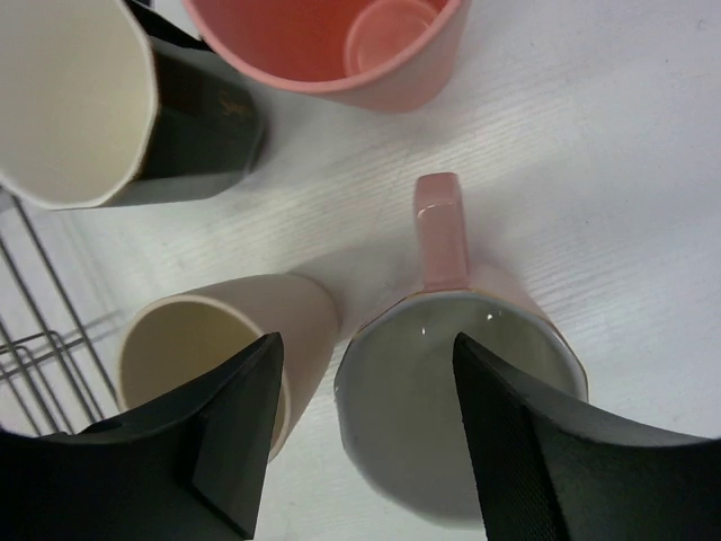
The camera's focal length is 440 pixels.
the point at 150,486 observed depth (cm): 6.1
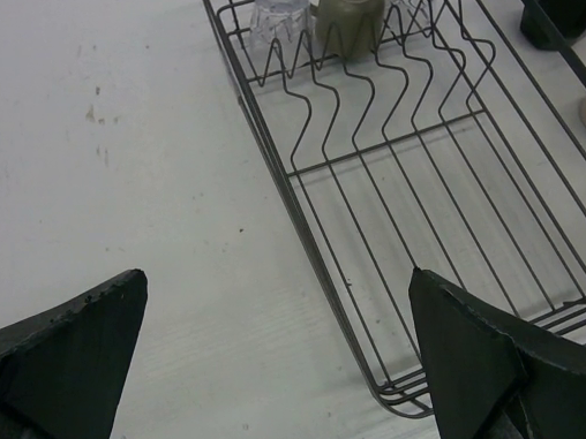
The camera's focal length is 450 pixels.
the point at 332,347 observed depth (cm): 36.6
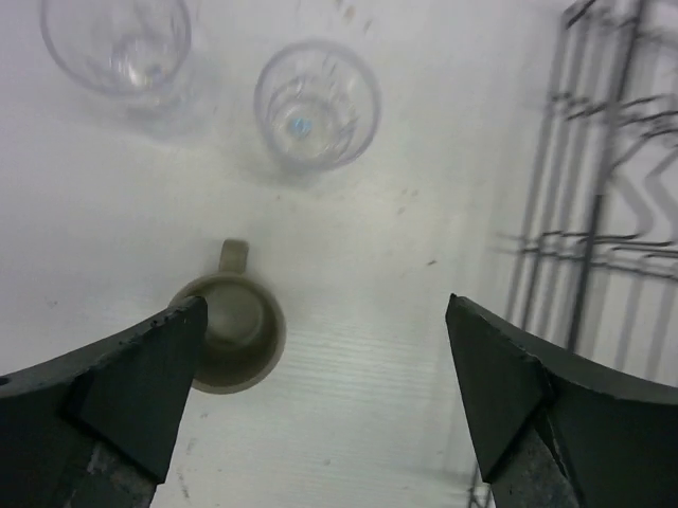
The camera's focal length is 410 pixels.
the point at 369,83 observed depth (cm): 28.1
